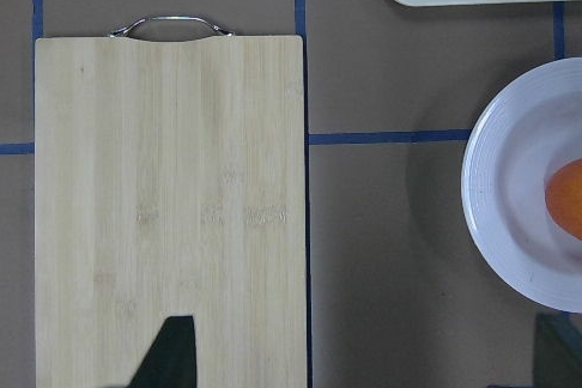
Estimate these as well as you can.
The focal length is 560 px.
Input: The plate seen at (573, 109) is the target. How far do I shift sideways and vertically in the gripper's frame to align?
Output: right by 8.5 inches, then up by 1.5 inches
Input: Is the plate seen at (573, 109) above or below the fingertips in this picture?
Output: above
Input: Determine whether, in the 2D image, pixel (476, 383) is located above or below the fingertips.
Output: below
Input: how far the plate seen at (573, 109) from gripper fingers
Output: 16.3 inches
